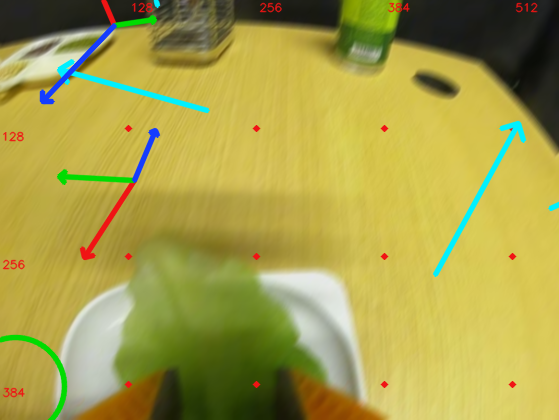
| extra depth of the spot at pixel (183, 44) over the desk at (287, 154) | 79 mm |
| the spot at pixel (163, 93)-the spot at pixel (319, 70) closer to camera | the spot at pixel (163, 93) |
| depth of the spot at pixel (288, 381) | 126 mm |
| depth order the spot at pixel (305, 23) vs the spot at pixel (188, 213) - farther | the spot at pixel (305, 23) |
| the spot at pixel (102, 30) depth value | 416 mm |
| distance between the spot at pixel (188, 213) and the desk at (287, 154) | 93 mm |
